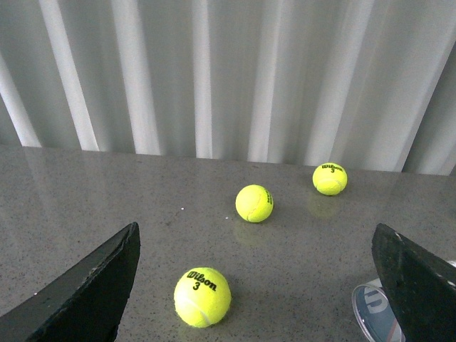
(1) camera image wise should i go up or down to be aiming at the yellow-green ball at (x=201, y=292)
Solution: down
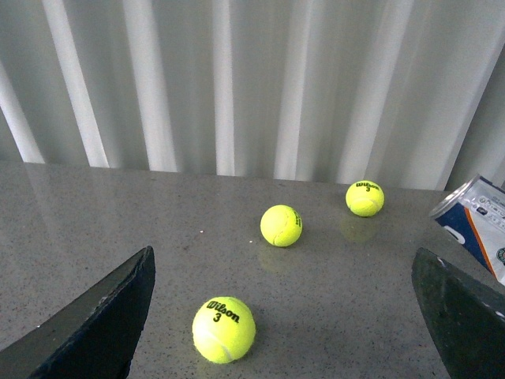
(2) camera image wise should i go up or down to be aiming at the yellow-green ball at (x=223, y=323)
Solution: down
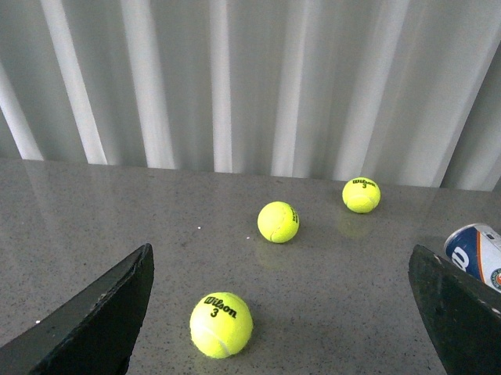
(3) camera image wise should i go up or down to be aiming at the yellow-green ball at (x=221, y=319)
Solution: down
